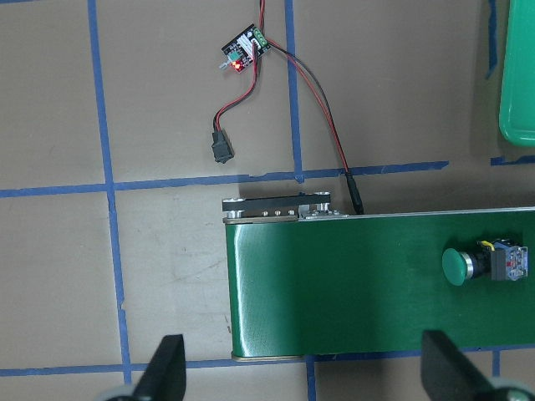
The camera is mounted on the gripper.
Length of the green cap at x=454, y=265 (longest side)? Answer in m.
At full length, the green cap at x=454, y=265 measures close to 0.038 m.
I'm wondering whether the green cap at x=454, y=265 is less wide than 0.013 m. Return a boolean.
false
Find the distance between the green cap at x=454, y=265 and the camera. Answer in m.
From the viewpoint of this photo, the green cap at x=454, y=265 is 0.401 m away.
